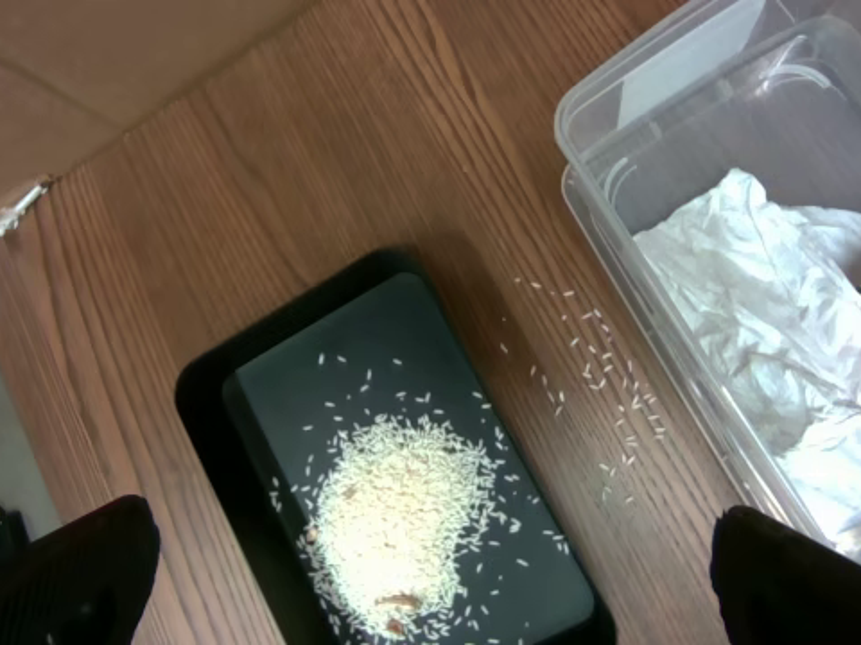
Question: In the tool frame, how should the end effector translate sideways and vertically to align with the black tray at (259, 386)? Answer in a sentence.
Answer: It's 126 mm left and 147 mm down.

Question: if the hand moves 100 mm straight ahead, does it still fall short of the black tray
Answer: Yes

